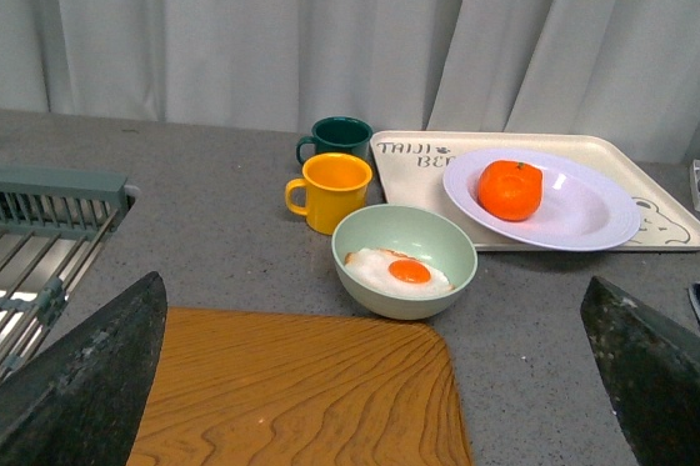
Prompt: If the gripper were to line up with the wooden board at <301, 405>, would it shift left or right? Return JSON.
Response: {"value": "left"}

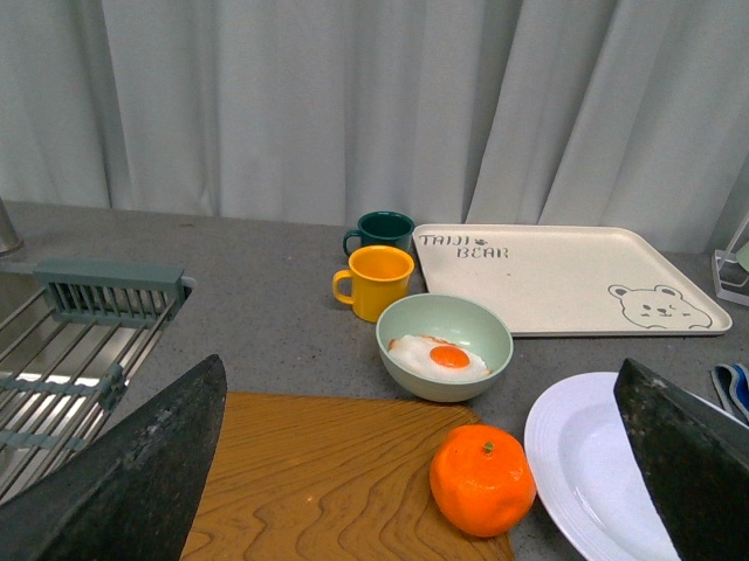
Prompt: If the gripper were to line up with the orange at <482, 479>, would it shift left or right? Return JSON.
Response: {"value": "right"}

